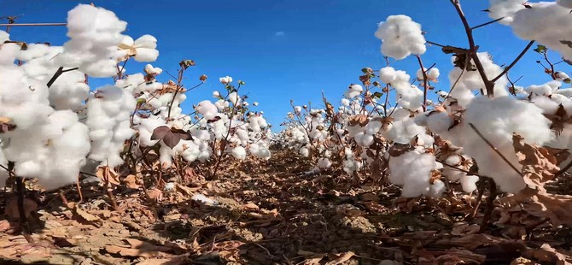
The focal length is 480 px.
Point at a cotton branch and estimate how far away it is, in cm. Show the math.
Position in the image: (514, 61)
Edges: (493, 81), (534, 41)
Size in the image = √((534 - 493)² + (81 - 41)²) = 57 px
Actual size ≈ 6.5 cm
Distance from the camera = focal length × actual size / size in the image = 480 × 6.5 / 57 = 54.7 cm
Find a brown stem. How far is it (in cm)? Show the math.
Position in the image: (424, 82)
Edges: (420, 55), (426, 109)
Size in the image = √((426 - 420)² + (109 - 55)²) = 54 px
Actual size ≈ 9.1 cm
Distance from the camera = focal length × actual size / size in the image = 480 × 9.1 / 54 = 80.9 cm
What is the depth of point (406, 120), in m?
0.764
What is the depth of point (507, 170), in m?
0.465
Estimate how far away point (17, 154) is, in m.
0.470
